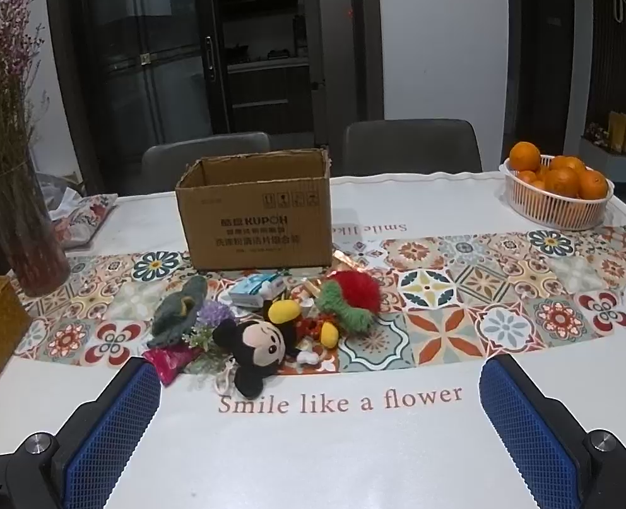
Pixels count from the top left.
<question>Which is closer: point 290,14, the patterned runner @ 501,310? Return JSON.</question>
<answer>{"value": "patterned runner @ 501,310"}</answer>
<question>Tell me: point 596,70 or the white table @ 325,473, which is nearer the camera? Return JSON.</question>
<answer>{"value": "white table @ 325,473"}</answer>
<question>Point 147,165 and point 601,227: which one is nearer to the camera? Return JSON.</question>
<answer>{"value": "point 601,227"}</answer>
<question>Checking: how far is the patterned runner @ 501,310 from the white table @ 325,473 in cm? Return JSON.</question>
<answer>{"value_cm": 33.1}</answer>
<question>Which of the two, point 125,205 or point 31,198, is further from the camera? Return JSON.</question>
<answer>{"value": "point 125,205"}</answer>
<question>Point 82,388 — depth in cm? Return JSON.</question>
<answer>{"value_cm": 43.2}</answer>
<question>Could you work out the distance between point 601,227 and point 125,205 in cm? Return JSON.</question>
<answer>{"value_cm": 112.4}</answer>
